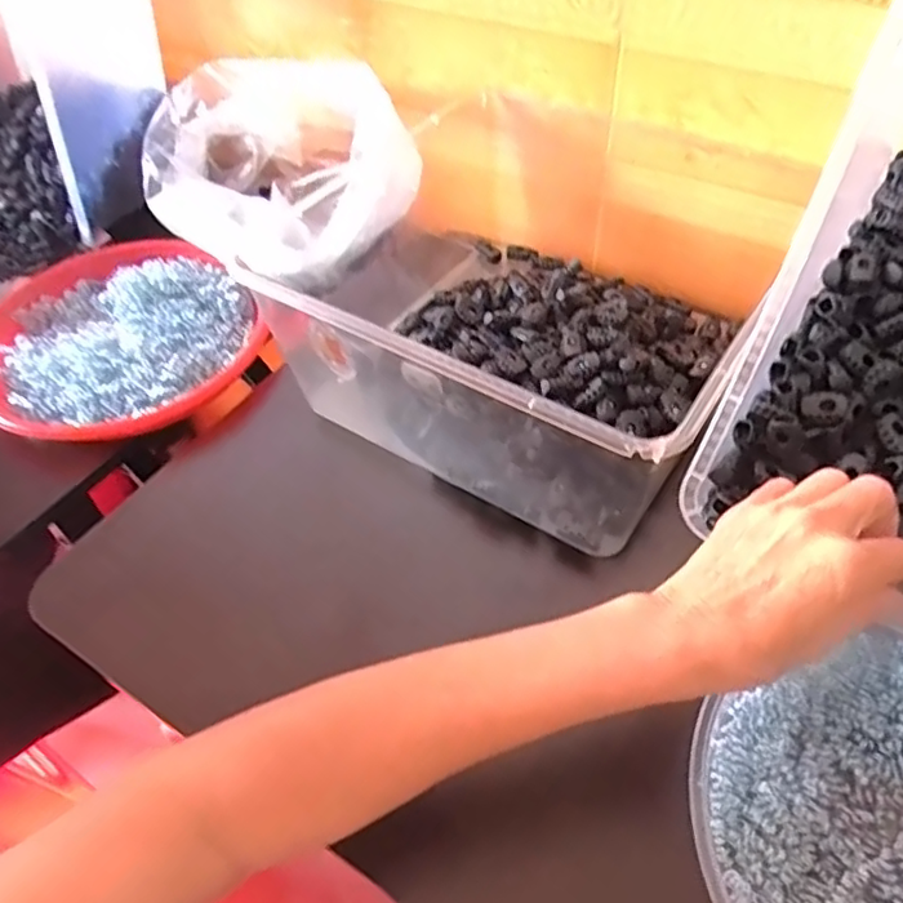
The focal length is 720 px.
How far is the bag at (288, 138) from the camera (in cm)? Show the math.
Edges: (142, 173), (422, 173)
True size: about 24.6 cm
Size in pixels = 422 - 142 = 280 px
Distance from the camera = focal length * true size / size in pixels = 720 * 24.6 / 280 = 63.3 cm
